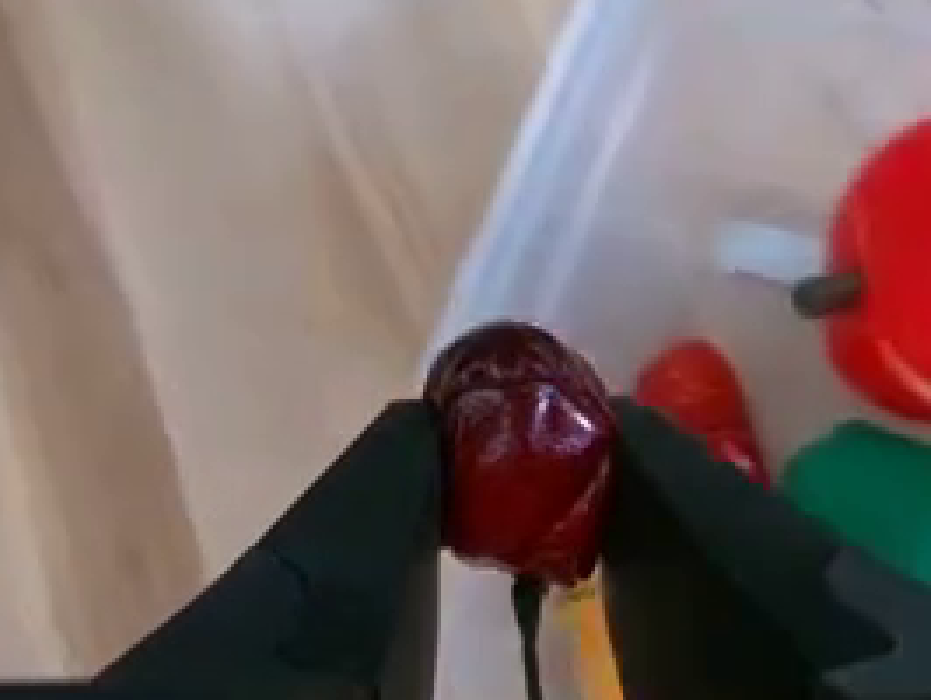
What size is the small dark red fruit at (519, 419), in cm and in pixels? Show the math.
Real span ≈ 2.3 cm
Endpoints: (519, 323), (519, 572)
Span in the image = 572 - 323 = 249 px
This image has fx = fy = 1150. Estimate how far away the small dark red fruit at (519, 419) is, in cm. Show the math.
Distance = focal length × real span / span in the image = 1150 × 2.3 / 249 = 10.6 cm
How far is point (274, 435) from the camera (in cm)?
29.5
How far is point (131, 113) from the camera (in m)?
0.347
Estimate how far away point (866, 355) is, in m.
0.216
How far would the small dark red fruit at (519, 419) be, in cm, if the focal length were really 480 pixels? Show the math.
Distance = focal length × real span / span in the image = 480 × 2.3 / 249 = 4.4 cm
